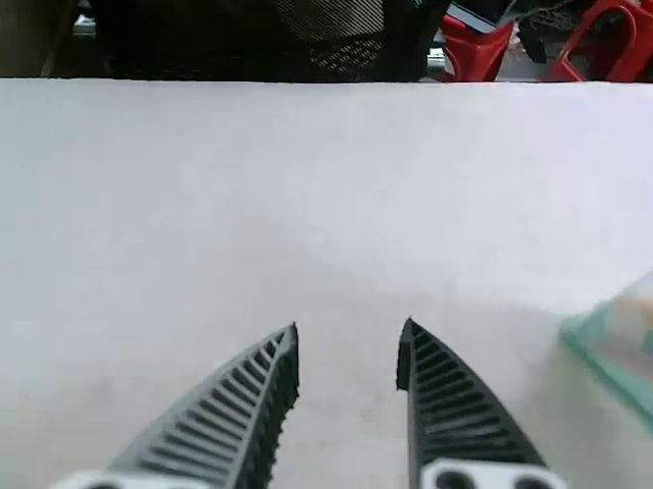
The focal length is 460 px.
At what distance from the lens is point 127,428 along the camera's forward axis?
0.725 ft

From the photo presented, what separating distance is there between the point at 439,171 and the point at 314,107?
0.369ft

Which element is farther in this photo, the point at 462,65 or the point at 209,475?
the point at 462,65

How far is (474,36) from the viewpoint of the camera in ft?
3.541

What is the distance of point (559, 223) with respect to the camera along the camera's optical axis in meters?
0.327

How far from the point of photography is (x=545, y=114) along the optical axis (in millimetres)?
398

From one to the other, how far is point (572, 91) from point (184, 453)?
17.99 inches

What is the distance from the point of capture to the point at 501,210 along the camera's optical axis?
0.329 metres

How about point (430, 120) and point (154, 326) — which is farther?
point (430, 120)

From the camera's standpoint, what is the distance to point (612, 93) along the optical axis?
427 millimetres

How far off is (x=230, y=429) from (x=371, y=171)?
10.62 inches

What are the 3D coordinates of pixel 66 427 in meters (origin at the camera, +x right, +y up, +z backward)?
(-0.124, -0.086, -0.219)

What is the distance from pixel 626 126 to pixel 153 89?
39.8 cm

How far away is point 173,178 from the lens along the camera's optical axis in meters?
0.313

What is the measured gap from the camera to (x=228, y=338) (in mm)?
251

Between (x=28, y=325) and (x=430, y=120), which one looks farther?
(x=430, y=120)

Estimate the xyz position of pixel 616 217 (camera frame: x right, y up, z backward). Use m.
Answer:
(0.210, 0.021, -0.337)

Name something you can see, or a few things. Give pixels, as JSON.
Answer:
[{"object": "pouch", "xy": [612, 341]}]
